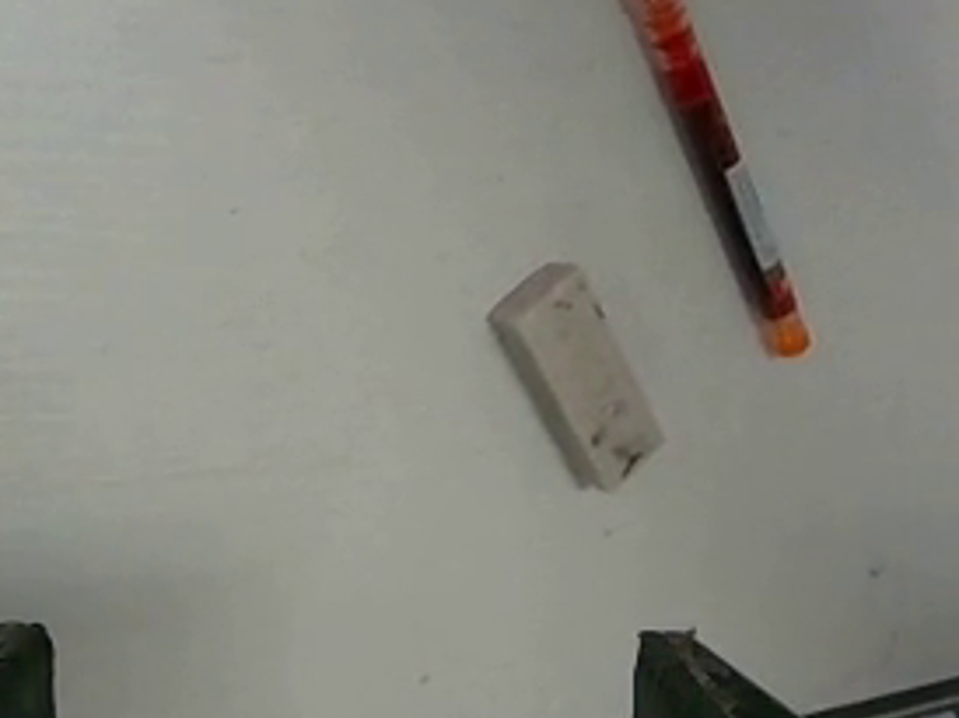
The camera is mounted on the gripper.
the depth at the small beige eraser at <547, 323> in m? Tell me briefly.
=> Estimated at 0.304 m.
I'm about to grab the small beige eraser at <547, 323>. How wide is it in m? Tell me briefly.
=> I'd say 0.022 m.
